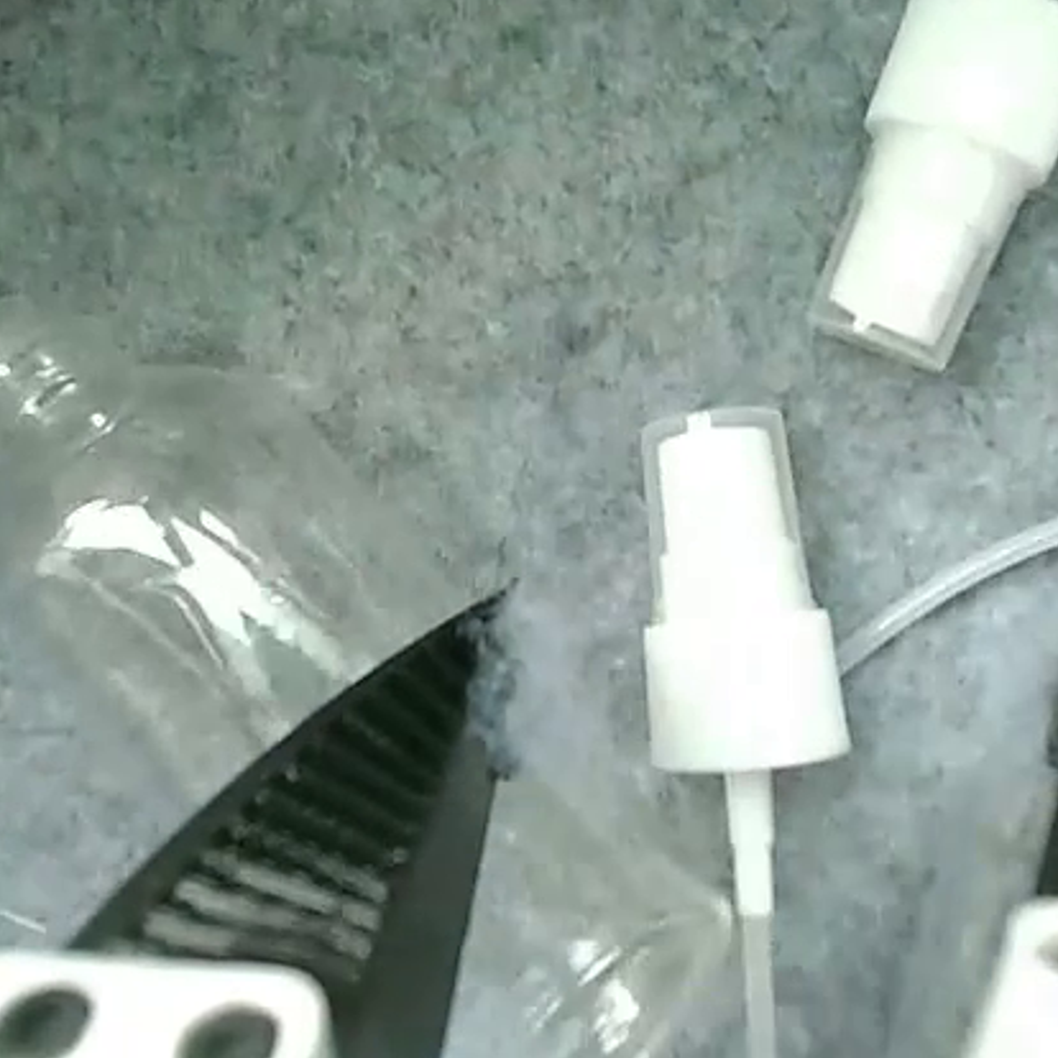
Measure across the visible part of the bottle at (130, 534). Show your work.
Actual span ≈ 5.0 cm
Endpoints: (41, 611), (290, 399)
Span in pixels = √((290 - 41)² + (611 - 399)²) = 327 px
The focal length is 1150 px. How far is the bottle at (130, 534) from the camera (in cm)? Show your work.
Distance = focal length × actual span / span in pixels = 1150 × 5.0 / 327 = 17.6 cm
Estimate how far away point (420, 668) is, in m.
0.12
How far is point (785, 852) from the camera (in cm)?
15.6
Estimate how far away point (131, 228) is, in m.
0.17
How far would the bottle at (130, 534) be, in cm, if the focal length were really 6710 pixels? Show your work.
Distance = focal length × actual span / span in pixels = 6710 × 5.0 / 327 = 102.6 cm
